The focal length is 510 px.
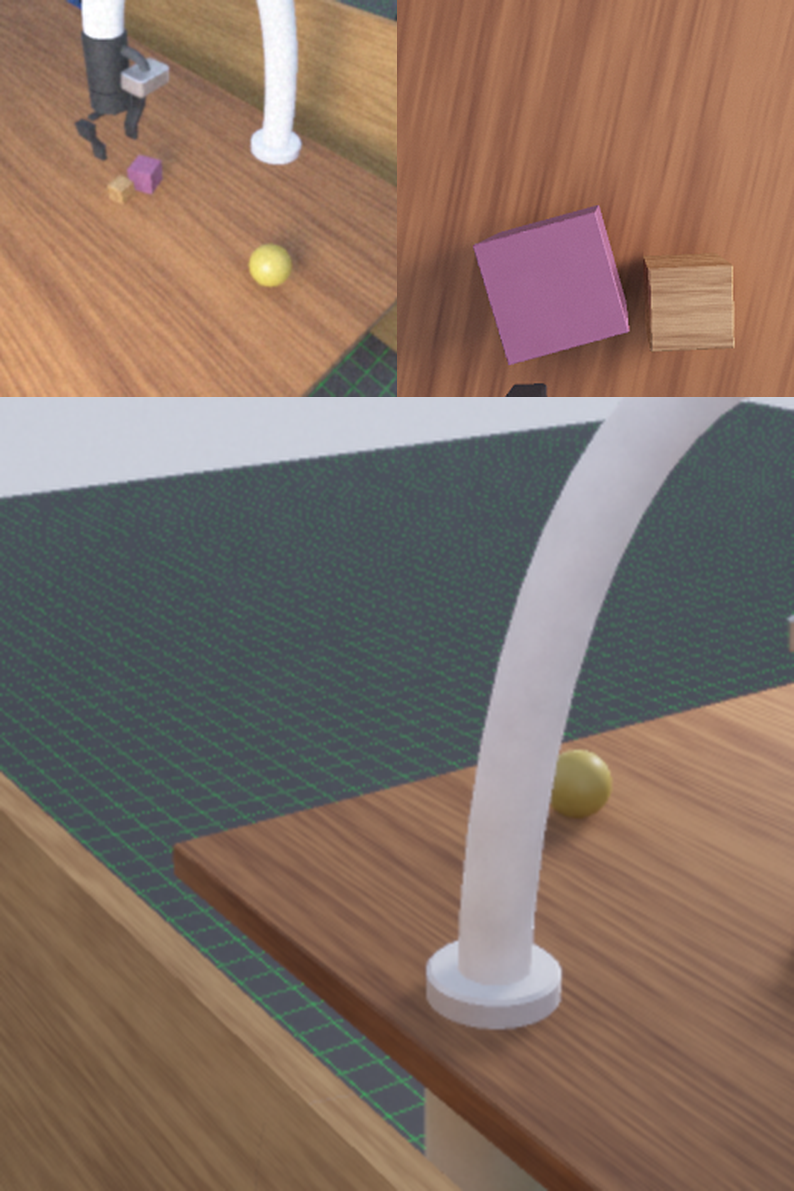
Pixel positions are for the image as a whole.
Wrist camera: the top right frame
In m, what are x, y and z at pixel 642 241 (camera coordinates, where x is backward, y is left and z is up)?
(-0.206, -0.020, -0.018)

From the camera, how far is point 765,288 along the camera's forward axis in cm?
20.6

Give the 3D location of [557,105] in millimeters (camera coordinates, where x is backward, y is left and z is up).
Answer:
(-205, 15, 37)

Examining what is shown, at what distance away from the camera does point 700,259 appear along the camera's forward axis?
0.628ft

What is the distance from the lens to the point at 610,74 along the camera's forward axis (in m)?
0.204

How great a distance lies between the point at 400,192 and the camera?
20.9 cm

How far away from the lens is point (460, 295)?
210 mm

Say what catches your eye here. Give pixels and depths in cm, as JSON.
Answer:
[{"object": "cube", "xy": [688, 301], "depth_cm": 17.7}, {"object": "block", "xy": [552, 285], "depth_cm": 16.6}]

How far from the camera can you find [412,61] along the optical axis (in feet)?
0.678

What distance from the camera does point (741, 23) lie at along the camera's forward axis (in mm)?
202

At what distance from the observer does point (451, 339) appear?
21.1 centimetres
